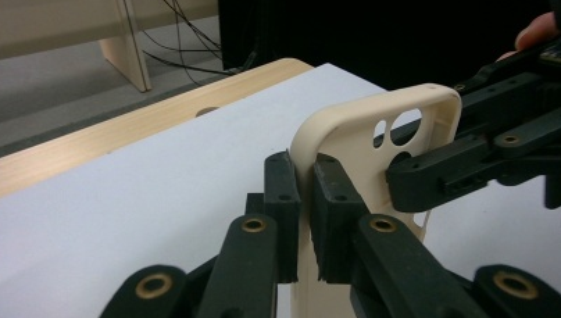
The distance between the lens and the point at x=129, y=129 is 41.9 centimetres.
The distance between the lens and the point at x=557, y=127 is 11.4 centimetres.
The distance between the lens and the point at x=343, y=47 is 119.4 centimetres.
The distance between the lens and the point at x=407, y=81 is 105.1 centimetres.
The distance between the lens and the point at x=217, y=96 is 49.6 centimetres.
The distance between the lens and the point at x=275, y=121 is 41.8 centimetres.
